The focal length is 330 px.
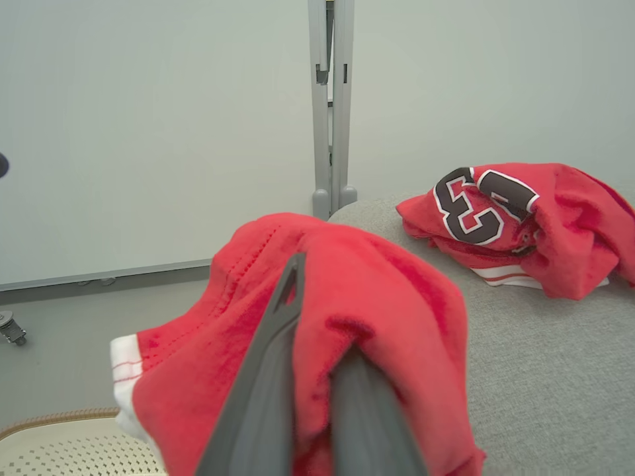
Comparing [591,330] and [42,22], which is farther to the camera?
[42,22]

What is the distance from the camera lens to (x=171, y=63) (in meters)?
0.585

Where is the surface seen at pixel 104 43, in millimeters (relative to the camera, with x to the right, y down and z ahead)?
(-381, -348, 548)

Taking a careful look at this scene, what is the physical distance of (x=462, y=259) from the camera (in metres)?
0.305

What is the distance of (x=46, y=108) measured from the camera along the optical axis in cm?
57.9

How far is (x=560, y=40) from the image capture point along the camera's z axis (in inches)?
27.07

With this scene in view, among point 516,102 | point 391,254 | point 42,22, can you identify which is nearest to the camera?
point 391,254

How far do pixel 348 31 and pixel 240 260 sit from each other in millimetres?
641

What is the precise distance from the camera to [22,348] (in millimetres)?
681

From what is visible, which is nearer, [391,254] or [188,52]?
[391,254]

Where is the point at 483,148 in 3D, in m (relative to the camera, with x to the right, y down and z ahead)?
(0.394, -0.213, 0.791)

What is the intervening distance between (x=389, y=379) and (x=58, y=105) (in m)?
0.778

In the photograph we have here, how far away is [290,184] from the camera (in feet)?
2.479

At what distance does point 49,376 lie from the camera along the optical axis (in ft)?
2.048

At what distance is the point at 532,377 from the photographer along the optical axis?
0.226m

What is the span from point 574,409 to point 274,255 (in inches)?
8.74

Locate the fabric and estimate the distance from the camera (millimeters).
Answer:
(381, 290), 82 millimeters

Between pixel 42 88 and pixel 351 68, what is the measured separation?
23.25 inches
